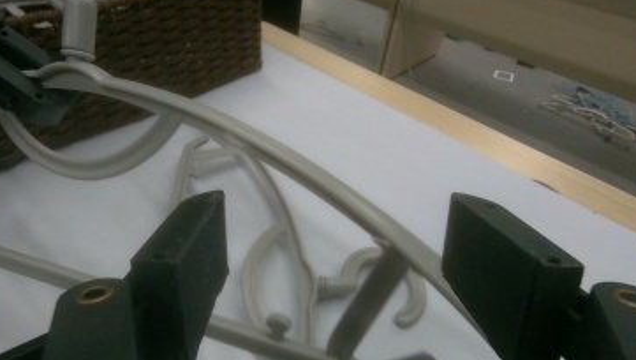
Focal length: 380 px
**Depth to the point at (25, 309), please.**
Estimated at 239 mm.

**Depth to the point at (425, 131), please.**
Estimated at 445 mm.

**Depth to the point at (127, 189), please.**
Estimated at 328 mm.

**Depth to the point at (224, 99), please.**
Estimated at 450 mm.

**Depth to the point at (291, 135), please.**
Estimated at 413 mm.

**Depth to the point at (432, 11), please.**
Estimated at 1589 mm.

